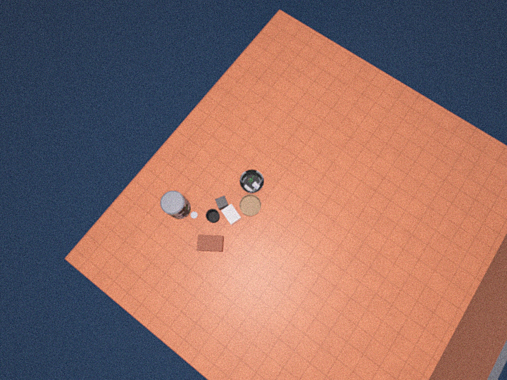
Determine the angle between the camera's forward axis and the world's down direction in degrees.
14
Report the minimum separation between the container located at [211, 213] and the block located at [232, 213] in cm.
1.0
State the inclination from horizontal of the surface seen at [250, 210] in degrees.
0
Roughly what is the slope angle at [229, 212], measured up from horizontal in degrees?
0
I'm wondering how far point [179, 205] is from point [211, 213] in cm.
13.5
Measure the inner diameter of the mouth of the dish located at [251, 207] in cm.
7.0
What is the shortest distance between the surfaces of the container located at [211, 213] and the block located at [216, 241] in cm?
4.1
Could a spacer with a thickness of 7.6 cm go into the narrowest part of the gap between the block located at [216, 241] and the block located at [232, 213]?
Nope
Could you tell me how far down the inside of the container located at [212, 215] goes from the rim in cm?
4.1
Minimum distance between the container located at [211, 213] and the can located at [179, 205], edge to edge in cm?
6.0
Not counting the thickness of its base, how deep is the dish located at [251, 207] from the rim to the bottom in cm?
2.2
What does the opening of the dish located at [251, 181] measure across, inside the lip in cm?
8.1
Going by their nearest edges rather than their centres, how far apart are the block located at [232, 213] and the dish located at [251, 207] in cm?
1.4
